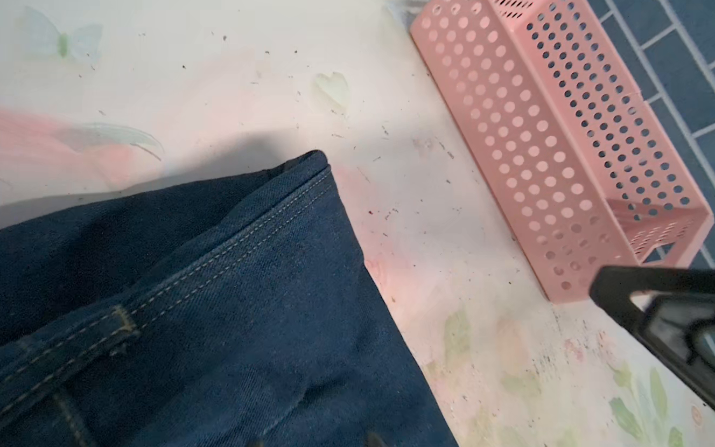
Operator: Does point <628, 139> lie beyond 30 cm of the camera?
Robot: Yes.
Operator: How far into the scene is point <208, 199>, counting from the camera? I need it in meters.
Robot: 0.21
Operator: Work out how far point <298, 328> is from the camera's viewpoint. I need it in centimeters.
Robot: 18
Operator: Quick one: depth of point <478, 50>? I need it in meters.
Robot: 0.37
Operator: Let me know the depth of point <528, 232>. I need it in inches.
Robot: 15
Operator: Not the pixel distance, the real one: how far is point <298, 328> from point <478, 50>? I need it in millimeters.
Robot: 312
